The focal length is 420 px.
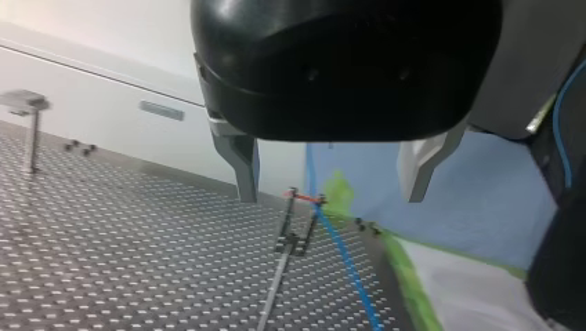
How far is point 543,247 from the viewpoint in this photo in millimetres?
754

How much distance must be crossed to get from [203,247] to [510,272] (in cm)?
63.5

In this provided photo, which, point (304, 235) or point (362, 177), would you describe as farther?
point (362, 177)

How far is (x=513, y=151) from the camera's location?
1238 millimetres

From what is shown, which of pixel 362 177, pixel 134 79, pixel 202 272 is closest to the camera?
pixel 202 272

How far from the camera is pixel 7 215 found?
1.598 feet

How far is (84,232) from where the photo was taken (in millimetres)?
507

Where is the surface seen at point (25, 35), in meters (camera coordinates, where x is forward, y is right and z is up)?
(1.244, -0.807, 0.426)

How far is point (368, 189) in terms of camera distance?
42.12 inches

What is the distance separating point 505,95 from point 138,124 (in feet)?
3.57

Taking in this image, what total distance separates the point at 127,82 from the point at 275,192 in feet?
1.69

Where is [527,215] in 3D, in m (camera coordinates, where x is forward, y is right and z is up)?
(1.051, 0.572, -0.093)

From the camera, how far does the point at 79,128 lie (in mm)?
1190

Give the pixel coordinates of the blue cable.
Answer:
[346, 257]

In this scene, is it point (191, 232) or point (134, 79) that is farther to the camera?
point (134, 79)

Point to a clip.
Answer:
(297,207)

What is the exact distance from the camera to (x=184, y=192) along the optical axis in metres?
0.70

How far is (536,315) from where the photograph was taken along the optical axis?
0.75 m

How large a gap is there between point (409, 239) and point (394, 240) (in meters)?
0.05
